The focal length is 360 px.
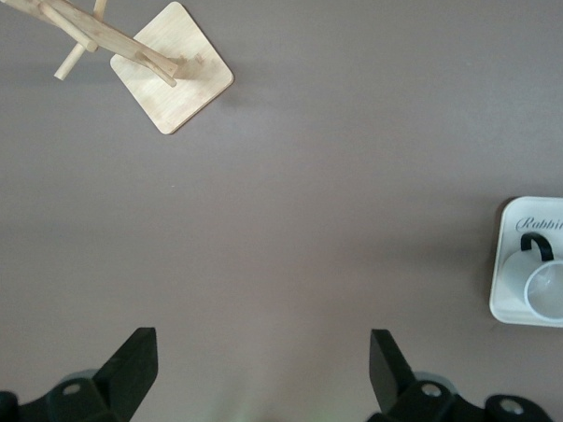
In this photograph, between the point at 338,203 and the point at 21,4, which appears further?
the point at 338,203

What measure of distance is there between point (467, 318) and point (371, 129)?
1.235 feet

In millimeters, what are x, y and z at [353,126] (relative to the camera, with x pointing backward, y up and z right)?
(-605, 142, 120)

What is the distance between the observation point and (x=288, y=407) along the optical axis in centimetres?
70.5

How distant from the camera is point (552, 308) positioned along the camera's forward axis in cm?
56.0

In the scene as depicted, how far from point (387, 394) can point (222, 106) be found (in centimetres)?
57.5

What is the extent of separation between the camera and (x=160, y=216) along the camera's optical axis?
67.1 centimetres

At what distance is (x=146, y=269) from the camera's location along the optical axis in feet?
2.268

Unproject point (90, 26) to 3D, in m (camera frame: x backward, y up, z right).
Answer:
(-0.371, 0.189, -0.196)

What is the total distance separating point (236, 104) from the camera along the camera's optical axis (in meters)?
0.621

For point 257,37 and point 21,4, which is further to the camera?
point 257,37

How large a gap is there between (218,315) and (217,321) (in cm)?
1.4

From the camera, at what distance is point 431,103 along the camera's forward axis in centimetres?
58.4

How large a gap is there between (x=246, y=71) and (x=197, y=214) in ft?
0.865

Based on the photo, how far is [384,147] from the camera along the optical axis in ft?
1.983

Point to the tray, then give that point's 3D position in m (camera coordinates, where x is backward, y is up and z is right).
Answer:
[511,237], at (-0.601, -0.045, 0.388)

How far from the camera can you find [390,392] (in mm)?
118

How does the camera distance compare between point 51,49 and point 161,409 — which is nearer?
point 51,49
